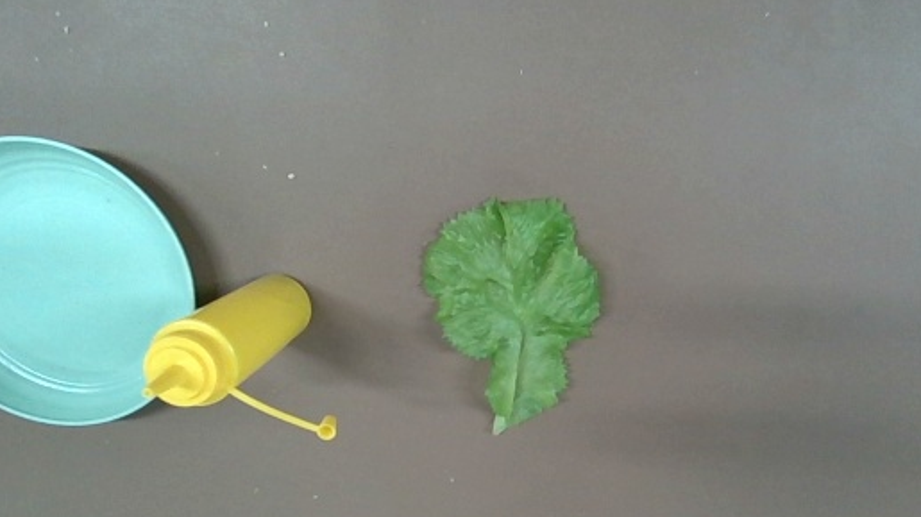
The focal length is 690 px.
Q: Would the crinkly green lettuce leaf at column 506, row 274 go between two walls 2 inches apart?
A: no
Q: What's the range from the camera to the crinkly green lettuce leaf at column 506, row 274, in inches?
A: It's about 18.6 inches away.
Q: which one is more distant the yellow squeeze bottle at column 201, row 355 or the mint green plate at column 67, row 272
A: That would be the mint green plate.
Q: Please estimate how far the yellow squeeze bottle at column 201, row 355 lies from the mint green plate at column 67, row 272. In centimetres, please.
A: They're about 20.7 centimetres apart.
